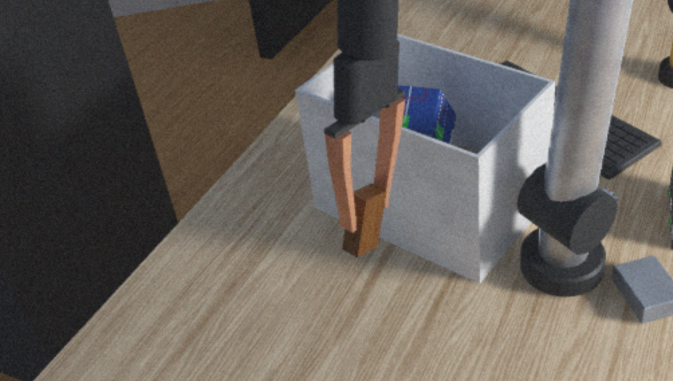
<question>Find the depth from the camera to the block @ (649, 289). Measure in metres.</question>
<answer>Approximately 1.029 meters.</answer>
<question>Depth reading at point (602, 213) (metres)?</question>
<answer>It's 1.011 meters away.</answer>
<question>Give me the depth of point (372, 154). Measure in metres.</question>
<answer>Its depth is about 1.107 meters.</answer>
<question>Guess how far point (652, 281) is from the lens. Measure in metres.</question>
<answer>Depth: 1.039 meters.</answer>
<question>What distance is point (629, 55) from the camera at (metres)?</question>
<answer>Looks like 1.513 meters.</answer>
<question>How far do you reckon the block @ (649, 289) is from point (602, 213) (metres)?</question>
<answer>Around 0.120 meters.</answer>
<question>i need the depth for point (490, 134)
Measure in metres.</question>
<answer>Looks like 1.215 meters.</answer>
